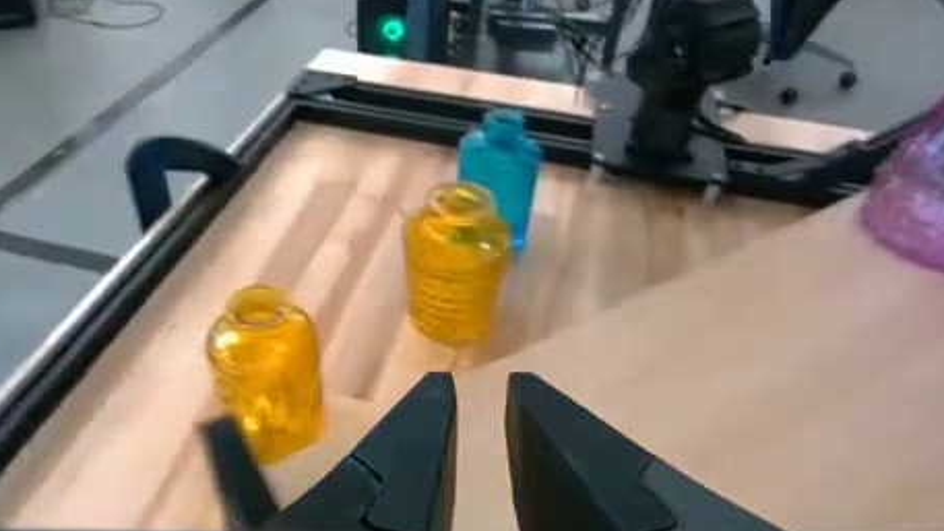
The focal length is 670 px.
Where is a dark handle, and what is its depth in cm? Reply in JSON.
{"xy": [164, 155], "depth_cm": 57.3}
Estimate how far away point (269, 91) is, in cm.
263.1
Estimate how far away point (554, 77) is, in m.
2.44
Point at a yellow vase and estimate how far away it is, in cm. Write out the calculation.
Location: (261, 335)
Endpoints: (218, 386), (319, 359)
Span in the image = √((319 - 218)² + (386 - 359)²) = 105 px
True span ≈ 5.6 cm
Depth = focal length · true span / span in the image = 670 · 5.6 / 105 = 35.7 cm
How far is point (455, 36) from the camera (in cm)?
271.3
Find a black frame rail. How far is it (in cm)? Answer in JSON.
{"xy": [337, 102], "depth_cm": 69.9}
